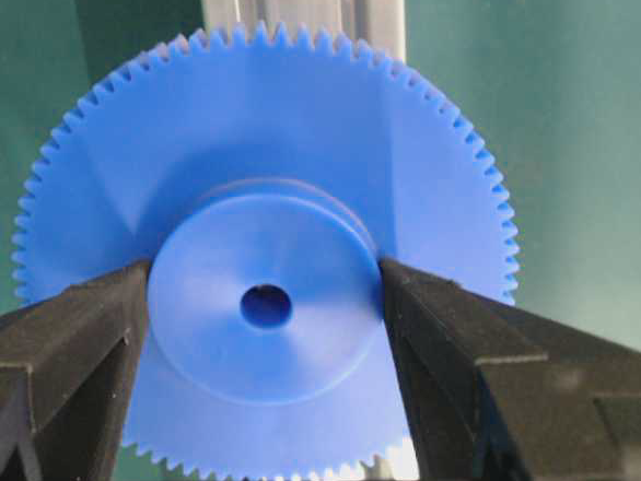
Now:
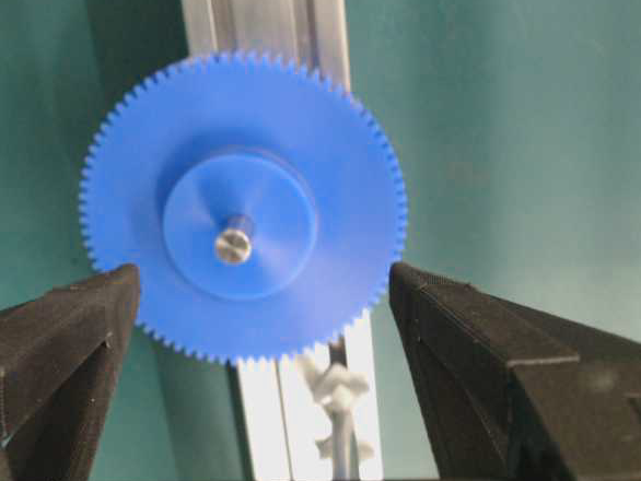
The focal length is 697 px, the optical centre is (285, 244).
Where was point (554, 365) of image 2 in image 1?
on the gripper
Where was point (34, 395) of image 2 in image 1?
on the gripper
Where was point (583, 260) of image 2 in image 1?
out of view
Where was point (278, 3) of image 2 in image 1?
out of view
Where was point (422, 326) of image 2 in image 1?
on the gripper
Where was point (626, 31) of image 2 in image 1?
out of view
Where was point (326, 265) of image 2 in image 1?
hidden
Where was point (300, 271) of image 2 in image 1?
hidden
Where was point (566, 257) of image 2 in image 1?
out of view
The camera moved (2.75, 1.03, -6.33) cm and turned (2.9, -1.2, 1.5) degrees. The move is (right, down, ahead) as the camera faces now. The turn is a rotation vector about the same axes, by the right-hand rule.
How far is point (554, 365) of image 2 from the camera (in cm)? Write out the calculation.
Same point in image 1: it moves with the camera, so can't triangulate
Depth by eye ≈ 9.5 cm
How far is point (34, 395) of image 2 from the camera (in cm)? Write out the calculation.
Same point in image 1: it moves with the camera, so can't triangulate
Depth by eye ≈ 11.1 cm
